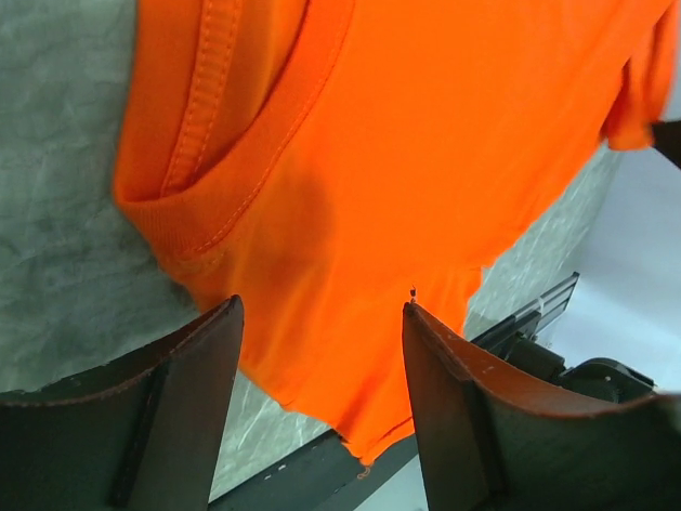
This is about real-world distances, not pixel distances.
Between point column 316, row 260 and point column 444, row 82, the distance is eleven centimetres.
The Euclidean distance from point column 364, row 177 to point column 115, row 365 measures fourteen centimetres.
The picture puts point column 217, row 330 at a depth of twelve centimetres.
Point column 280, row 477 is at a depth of twenty-six centimetres.
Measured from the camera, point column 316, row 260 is twenty centimetres away.
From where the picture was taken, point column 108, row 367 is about nine centimetres away.
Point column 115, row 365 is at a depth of nine centimetres.
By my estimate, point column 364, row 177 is twenty centimetres from the camera.
